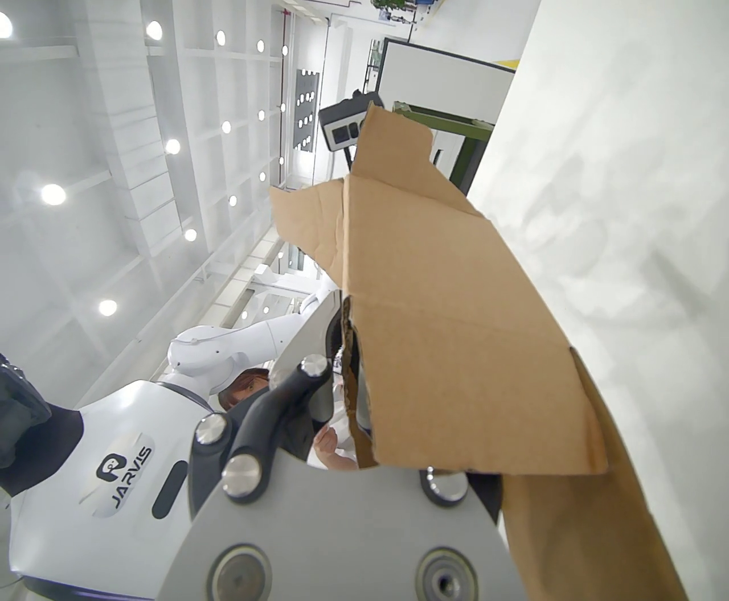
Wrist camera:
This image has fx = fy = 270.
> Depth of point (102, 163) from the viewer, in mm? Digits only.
3510
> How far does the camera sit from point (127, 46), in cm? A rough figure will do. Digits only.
315
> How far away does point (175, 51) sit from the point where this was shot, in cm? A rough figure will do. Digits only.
358
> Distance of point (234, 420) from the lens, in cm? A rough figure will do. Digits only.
7
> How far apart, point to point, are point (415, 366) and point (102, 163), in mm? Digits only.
5214
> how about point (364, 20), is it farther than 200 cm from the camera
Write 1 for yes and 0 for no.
1
